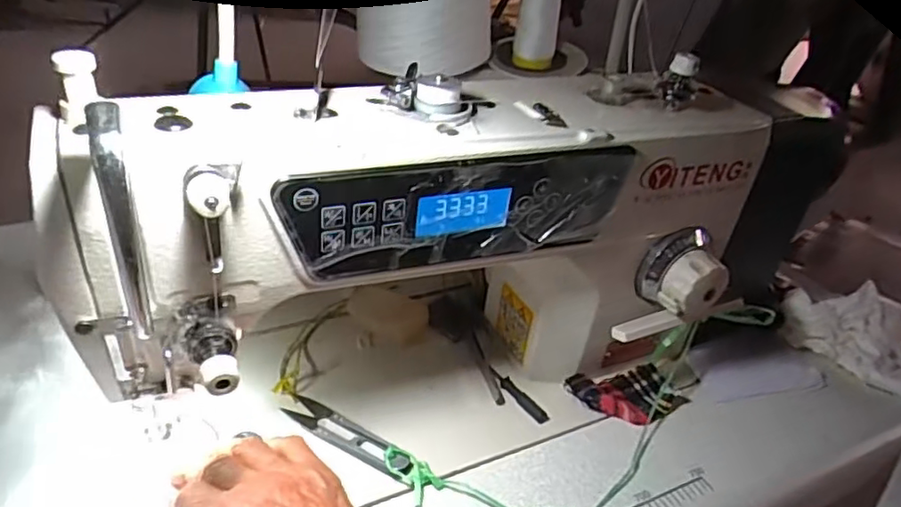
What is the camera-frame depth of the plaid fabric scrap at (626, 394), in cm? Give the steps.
Edge pixels: (564, 381), (689, 401)
True size across the view ≈ 9.6 cm
Size in the image = √((689 − 564)² + (401 − 381)²) = 127 px
Focal length ≈ 630 px
Depth = focal length × true size ÷ size in the image = 630 × 9.6 ÷ 127 = 47.6 cm
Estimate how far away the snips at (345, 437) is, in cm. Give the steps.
Edge pixels: (280, 408), (401, 478)
True size across the view ≈ 9.4 cm
Size in the image = √((401 − 280)² + (478 − 408)²) = 140 px
Depth = focal length × true size ÷ size in the image = 630 × 9.4 ÷ 140 = 42.3 cm
